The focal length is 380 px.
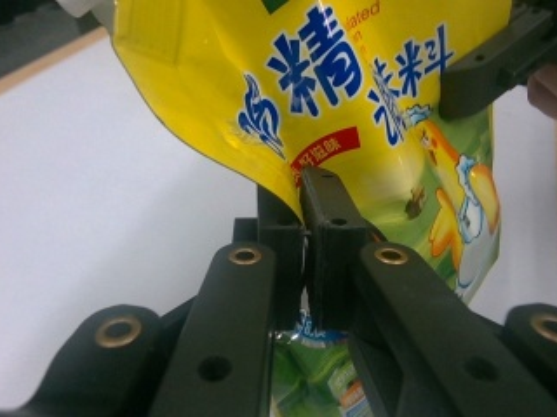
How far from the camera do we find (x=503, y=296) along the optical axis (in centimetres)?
23.9

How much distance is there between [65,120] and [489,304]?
14.95 inches

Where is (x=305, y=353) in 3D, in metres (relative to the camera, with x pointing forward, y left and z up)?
(0.104, -0.007, -0.040)

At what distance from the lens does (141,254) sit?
251 mm

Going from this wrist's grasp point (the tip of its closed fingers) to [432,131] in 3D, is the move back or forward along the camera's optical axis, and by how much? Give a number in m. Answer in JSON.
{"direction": "forward", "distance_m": 0.024}

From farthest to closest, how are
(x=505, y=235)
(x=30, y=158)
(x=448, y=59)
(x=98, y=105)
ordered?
(x=98, y=105) → (x=30, y=158) → (x=505, y=235) → (x=448, y=59)

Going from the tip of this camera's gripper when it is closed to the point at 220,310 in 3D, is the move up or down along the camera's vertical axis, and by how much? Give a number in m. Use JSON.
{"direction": "down", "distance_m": 0.021}

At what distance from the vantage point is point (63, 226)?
0.264 m

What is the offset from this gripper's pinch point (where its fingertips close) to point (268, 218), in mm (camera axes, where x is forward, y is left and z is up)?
(-19, 4, -7)

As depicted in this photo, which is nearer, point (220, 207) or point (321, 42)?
point (321, 42)

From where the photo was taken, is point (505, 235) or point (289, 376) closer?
point (289, 376)

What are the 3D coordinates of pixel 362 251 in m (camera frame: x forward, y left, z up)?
(0.075, -0.017, -0.008)

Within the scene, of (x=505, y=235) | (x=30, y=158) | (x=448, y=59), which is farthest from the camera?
(x=30, y=158)

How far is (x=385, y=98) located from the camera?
0.325 feet

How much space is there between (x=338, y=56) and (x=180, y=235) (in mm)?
198

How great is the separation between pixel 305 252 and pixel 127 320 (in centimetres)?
4.2

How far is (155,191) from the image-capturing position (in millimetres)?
291

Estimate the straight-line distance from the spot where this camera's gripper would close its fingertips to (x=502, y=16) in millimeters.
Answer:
100

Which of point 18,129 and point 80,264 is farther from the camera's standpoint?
point 18,129

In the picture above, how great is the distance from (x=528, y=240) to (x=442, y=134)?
186 mm

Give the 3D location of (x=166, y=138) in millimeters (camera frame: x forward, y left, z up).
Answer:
(337, 101, 63)

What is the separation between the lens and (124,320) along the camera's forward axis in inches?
2.40

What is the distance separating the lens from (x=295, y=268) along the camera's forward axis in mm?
86

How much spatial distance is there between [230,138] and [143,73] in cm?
2.3

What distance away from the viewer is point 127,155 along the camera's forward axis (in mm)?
319

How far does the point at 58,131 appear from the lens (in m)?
0.340

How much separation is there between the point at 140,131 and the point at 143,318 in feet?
1.029
